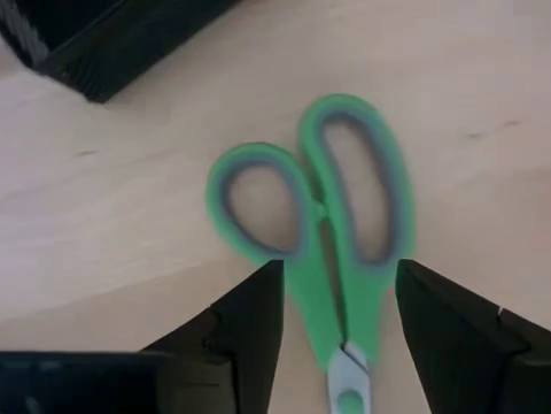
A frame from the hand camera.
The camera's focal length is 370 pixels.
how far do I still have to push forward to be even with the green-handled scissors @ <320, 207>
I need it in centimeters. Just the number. 4
